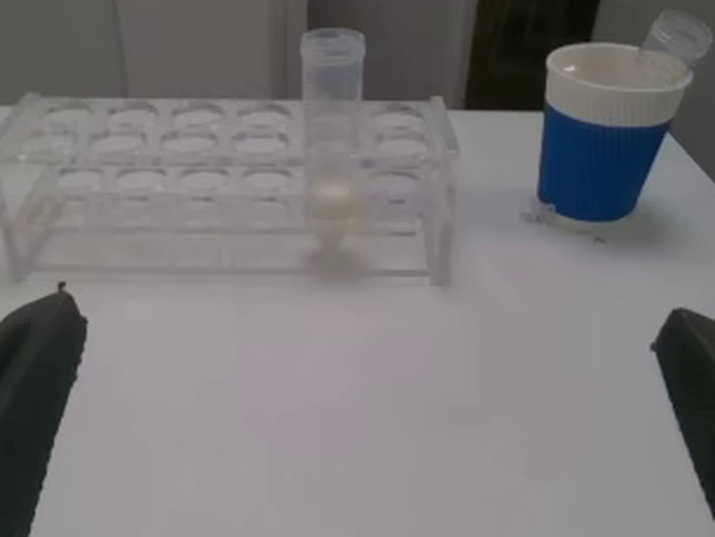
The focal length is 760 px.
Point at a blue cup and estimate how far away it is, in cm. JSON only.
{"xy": [617, 85], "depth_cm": 43.5}
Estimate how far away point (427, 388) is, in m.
0.349
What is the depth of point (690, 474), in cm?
30.9
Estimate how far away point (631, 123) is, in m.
0.408
